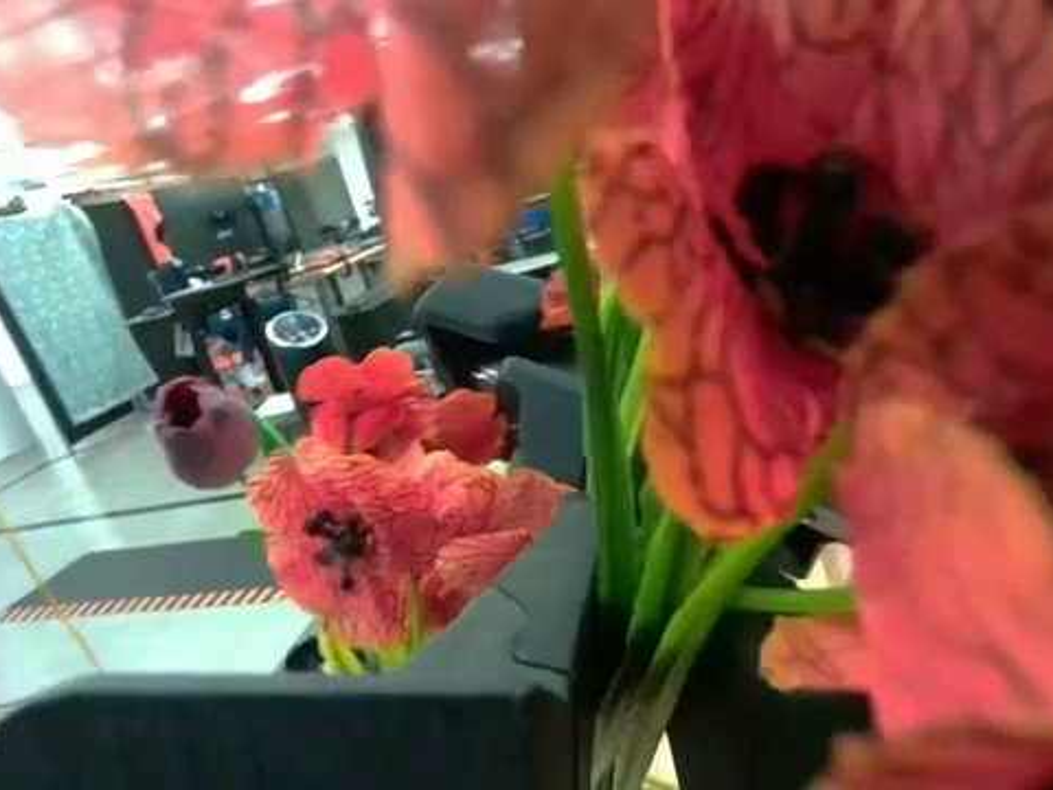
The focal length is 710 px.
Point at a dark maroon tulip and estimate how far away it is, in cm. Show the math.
Location: (207, 429)
Endpoints: (179, 479), (222, 393)
Size in the image = sqrt((222 - 179)**2 + (479 - 393)**2) = 96 px
Real size ~ 3.5 cm
Depth = focal length * real size / size in the image = 710 * 3.5 / 96 = 25.9 cm
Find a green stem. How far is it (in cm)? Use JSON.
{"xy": [777, 602], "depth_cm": 7.0}
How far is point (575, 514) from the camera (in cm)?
9.8
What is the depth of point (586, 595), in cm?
7.3
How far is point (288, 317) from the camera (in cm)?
154.9
